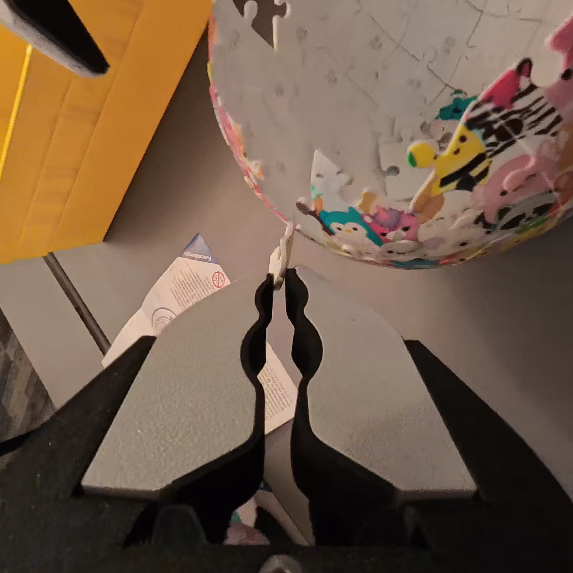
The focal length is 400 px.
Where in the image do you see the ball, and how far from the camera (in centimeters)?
(481, 53), 11.6 centimeters

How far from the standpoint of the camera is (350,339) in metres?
0.095

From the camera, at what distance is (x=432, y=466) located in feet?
0.218

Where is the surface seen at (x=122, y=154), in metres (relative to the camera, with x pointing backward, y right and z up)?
(-0.301, -0.121, 0.097)

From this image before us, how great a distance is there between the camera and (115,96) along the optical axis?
25.6cm

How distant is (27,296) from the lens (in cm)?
49.4

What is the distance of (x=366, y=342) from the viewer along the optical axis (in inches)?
3.71

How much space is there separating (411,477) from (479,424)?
1.9 centimetres

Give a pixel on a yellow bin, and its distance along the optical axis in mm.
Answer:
(55,110), 236 mm

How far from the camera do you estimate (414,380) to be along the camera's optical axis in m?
0.084

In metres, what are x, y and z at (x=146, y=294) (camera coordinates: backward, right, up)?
(-0.350, -0.122, -0.008)

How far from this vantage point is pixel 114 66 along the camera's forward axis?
240 millimetres

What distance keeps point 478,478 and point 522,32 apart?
11.3 cm

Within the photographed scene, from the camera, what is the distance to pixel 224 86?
0.364 feet
